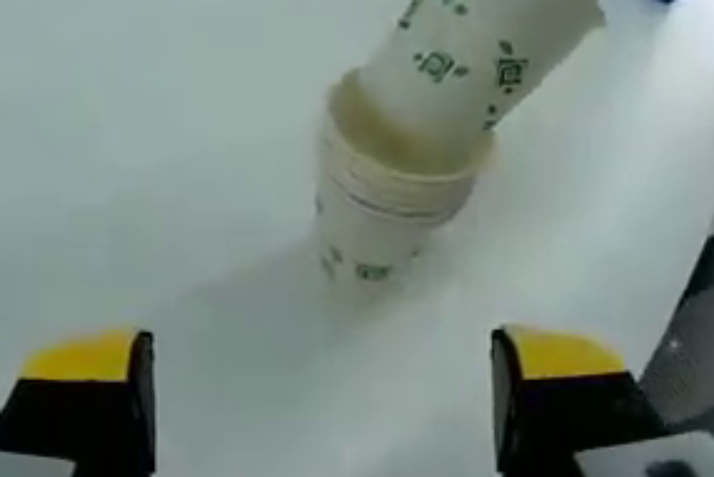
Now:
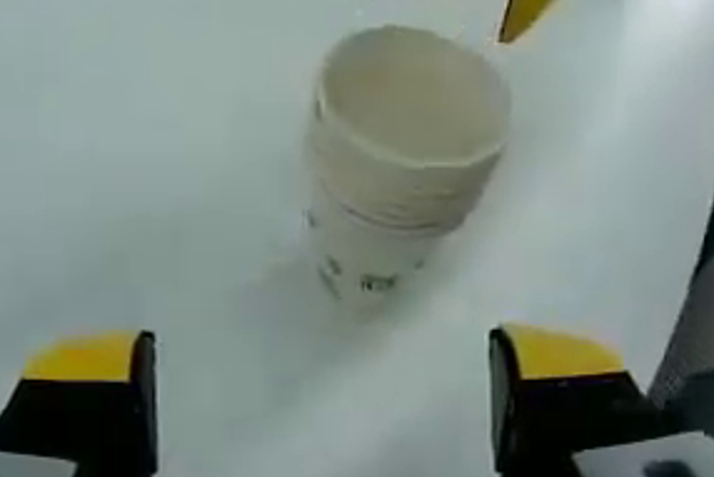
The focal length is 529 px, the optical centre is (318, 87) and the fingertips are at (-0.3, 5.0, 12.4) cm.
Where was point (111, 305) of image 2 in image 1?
[124, 291]
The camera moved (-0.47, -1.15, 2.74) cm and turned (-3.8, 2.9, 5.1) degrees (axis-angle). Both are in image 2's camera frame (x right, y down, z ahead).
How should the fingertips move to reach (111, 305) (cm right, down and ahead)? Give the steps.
Same point in image 1: (124, 291)
Lens distortion: too large to triangulate
Depth ≈ 22.8 cm
Right of the camera ≈ -10.1 cm
Down from the camera ≈ 10.7 cm
From the fingertips = (right, down, depth) - fingertips = (-10.1, 10.7, 22.8) - (-0.3, 5.0, 12.4) = (-9.8, 5.7, 10.4) cm
Is that point where the fingertips would close? no
